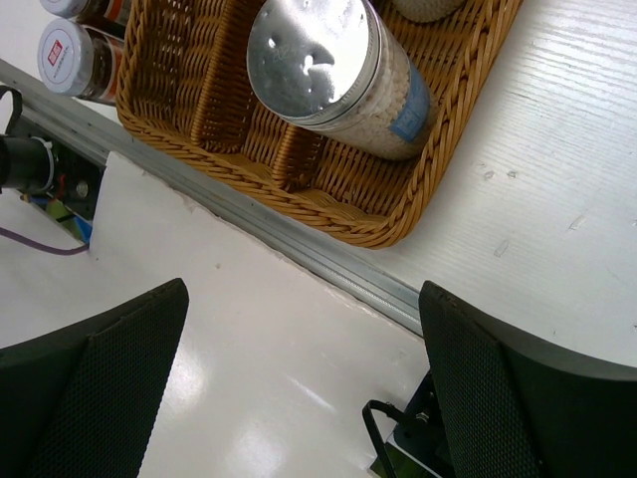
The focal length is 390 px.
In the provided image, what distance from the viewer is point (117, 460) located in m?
0.100

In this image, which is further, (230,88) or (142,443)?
(230,88)

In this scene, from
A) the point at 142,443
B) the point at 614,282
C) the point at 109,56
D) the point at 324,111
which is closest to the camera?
the point at 142,443

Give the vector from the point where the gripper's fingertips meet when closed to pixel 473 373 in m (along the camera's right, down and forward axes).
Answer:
(0.045, 0.016, -0.053)

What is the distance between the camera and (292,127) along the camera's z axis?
268 millimetres

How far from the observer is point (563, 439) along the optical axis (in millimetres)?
63

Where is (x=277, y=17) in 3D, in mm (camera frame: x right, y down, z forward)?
(-17, -92, 157)

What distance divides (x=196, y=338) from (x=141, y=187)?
0.174 metres

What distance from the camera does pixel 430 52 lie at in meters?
0.277

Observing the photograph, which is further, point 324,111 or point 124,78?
point 124,78

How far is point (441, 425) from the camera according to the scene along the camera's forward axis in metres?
0.300

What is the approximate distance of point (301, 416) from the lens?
1.171 ft

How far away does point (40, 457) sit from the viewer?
0.074 m

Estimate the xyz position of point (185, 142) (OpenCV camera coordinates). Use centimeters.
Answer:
(-11.0, -8.4, 32.0)

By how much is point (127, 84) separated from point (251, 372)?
28.7cm

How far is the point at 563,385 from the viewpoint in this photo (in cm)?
6.1

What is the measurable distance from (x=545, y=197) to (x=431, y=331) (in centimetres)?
18.0

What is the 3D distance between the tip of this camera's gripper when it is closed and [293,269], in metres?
0.200

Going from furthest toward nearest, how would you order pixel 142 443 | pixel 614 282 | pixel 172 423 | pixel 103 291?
pixel 103 291
pixel 172 423
pixel 614 282
pixel 142 443

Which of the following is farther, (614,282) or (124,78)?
(124,78)

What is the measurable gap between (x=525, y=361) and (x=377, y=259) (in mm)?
241

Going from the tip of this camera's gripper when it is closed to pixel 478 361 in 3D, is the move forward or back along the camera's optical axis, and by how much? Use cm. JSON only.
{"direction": "back", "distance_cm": 5.5}

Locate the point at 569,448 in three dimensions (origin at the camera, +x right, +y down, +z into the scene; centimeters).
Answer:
(4.1, 3.3, 6.3)

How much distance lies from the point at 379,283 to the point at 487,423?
0.747 feet

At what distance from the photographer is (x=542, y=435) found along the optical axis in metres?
0.067

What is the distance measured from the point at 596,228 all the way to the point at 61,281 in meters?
0.585

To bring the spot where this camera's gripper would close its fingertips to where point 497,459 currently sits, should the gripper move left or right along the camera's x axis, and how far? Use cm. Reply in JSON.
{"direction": "right", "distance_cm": 4.6}
